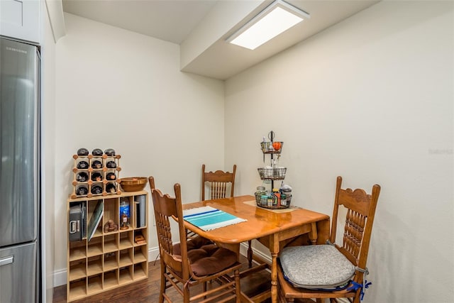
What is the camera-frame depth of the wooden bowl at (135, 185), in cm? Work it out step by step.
Edges: (119, 183), (147, 181)
Actual size parallel to the image plane: about 29.2 cm
Size in pixels = sqrt((147 - 119)^2 + (183 - 181)^2) = 28 px
Focal length: about 220 px
Distance = focal length * actual size / size in pixels = 220 * 29.2 / 28 = 229.4 cm
